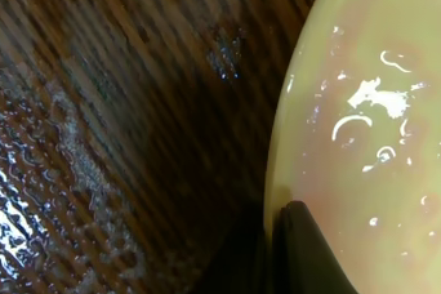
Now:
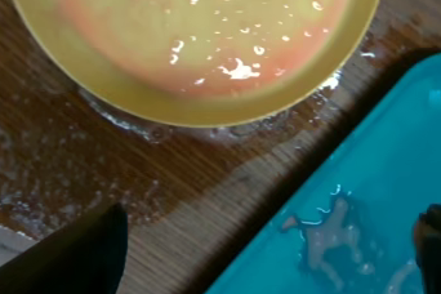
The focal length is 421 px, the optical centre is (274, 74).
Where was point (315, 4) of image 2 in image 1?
out of view
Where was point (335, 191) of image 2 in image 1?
out of view
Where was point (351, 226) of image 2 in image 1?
out of view
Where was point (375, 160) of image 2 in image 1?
out of view
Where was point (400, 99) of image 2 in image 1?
out of view
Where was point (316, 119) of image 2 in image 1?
out of view
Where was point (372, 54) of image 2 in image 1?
out of view
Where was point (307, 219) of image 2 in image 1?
out of view
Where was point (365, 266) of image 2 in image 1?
out of view
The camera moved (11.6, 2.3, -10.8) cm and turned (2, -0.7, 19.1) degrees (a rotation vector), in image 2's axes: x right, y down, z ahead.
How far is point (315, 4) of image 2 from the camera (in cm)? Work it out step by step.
Same point in image 1: out of view, so can't triangulate
Estimated depth ≈ 23.3 cm
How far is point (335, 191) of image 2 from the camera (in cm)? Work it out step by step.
Same point in image 1: out of view, so can't triangulate
Estimated depth ≈ 24.3 cm
